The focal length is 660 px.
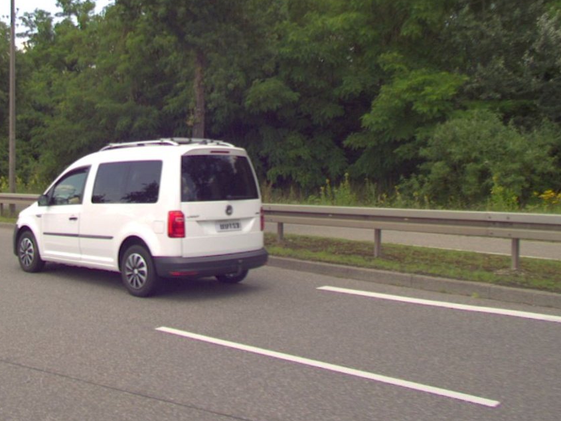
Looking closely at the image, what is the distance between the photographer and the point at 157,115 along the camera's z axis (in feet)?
73.9

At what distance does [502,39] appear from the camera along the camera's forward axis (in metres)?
19.2

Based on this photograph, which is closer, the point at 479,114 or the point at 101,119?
the point at 479,114

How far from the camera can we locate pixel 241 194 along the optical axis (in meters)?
6.80

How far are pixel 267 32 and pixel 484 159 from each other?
6439mm

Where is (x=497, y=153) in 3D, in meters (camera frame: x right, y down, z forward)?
(4.97, -1.35, 16.96)

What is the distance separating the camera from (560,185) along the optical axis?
1890 cm

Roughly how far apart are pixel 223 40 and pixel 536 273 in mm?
7216

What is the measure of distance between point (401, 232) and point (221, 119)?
12694 millimetres

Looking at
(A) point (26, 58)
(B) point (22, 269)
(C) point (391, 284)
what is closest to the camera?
(C) point (391, 284)

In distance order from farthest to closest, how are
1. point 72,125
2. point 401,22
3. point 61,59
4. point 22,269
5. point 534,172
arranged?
1. point 61,59
2. point 72,125
3. point 401,22
4. point 534,172
5. point 22,269

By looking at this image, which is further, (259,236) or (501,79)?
(501,79)

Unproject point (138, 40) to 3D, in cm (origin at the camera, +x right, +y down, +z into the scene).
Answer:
(-468, -548, 2135)

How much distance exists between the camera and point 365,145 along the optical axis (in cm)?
2070

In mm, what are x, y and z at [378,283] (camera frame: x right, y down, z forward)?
(1229, 920, 9318)

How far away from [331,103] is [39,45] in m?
20.8

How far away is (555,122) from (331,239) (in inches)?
592

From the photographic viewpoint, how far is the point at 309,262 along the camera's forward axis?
24.0 feet

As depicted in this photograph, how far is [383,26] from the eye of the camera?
2068cm

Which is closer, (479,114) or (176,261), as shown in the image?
(176,261)

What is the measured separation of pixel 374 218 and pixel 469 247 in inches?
118

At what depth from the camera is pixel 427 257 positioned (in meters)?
10.9

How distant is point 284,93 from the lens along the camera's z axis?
21.2 metres
